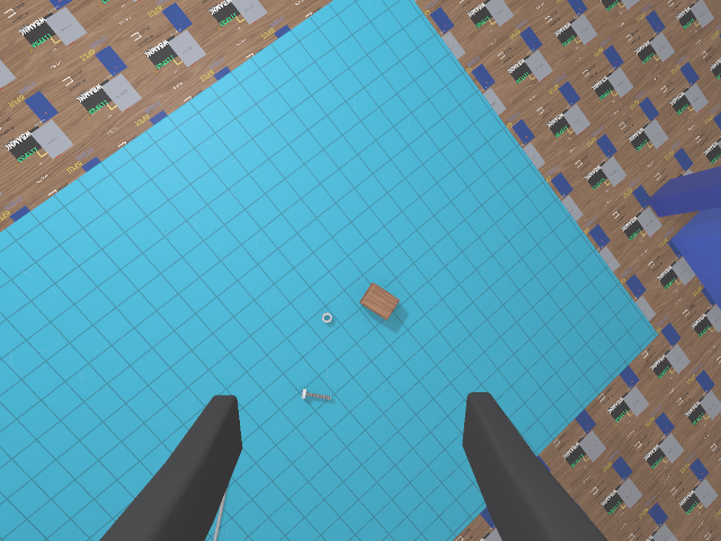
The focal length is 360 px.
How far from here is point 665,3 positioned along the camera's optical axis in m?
1.52

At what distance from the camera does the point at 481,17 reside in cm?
139.0

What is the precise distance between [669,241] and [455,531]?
169.3 centimetres

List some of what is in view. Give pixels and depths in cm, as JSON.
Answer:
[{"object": "hex key", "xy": [219, 517], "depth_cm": 35.2}, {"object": "bolt", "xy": [314, 395], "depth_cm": 36.5}, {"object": "block", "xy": [379, 301], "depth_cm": 36.4}]

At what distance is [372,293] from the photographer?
36.3 cm

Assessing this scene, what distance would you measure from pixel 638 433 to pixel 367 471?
164.7cm

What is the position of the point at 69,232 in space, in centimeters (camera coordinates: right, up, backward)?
(-27.6, 3.6, -33.7)

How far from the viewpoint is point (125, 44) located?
1192 mm

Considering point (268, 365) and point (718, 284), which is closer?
point (268, 365)

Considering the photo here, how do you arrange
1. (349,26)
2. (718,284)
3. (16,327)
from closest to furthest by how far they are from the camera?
1. (16,327)
2. (349,26)
3. (718,284)

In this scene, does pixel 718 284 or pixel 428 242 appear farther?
pixel 718 284

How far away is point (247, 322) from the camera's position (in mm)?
361

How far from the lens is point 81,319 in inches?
13.31

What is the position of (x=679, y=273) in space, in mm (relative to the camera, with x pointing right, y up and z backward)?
(1358, -12, -1515)

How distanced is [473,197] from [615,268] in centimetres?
141.3

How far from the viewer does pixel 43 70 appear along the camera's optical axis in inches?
45.41

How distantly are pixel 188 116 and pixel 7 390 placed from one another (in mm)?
306

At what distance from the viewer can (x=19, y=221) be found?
331 millimetres
